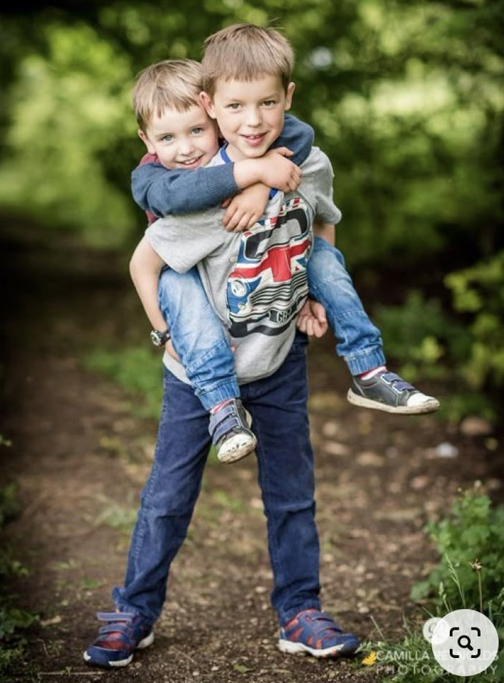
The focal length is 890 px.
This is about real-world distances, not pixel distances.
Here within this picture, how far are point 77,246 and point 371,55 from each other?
558cm

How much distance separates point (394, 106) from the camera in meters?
7.48

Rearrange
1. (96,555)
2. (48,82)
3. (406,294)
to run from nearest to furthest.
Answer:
(96,555) < (406,294) < (48,82)

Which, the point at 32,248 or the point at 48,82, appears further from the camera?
the point at 48,82

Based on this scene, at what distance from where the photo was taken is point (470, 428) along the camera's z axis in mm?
5329

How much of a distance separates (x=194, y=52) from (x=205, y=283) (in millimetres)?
3517

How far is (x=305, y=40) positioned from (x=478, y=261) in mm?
2134

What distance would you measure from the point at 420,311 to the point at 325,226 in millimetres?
3686

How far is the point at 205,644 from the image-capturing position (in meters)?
3.29

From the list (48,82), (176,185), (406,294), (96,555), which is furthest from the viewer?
(48,82)

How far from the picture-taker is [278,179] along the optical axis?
2.63m

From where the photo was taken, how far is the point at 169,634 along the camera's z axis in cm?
338

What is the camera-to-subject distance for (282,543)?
3.14 metres

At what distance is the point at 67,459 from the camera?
491cm

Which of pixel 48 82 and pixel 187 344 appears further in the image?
pixel 48 82

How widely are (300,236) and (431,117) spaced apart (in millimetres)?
4722

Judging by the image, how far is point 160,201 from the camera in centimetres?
265

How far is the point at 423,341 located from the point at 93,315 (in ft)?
10.5

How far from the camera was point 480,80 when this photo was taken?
6098mm

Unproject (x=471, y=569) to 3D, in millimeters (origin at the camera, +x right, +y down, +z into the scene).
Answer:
(786, 816, 3200)

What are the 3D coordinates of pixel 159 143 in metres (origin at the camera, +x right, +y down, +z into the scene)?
(-0.28, -0.60, 2.72)

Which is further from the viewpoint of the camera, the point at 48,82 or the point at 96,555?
the point at 48,82

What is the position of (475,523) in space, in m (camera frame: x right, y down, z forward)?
(0.87, 0.71, 3.49)
